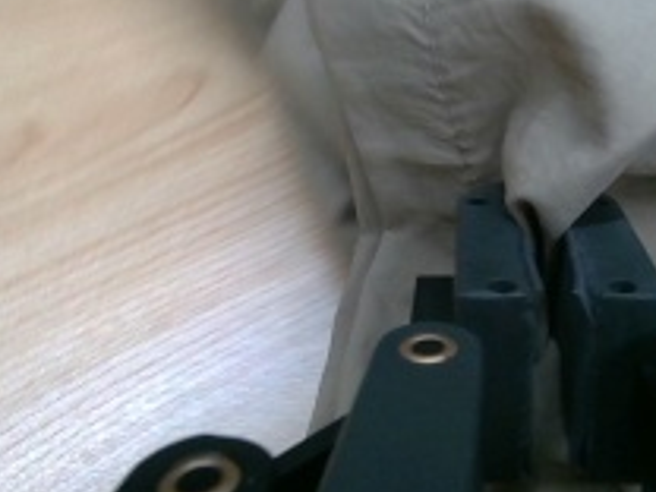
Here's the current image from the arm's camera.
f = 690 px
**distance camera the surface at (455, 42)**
113 mm.

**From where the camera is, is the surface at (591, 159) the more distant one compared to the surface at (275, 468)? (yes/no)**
Yes.

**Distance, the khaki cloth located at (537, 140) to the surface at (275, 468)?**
66 mm.

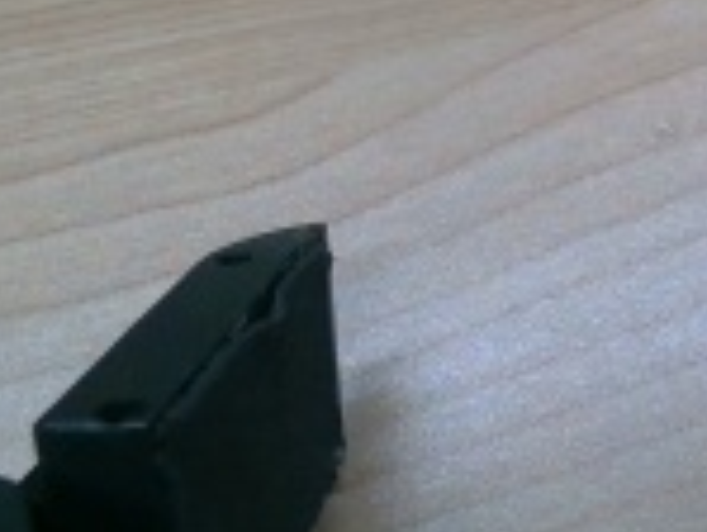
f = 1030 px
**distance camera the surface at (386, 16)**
134 mm.

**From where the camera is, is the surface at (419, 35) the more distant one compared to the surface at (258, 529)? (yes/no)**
Yes.

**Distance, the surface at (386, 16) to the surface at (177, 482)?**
82 mm.

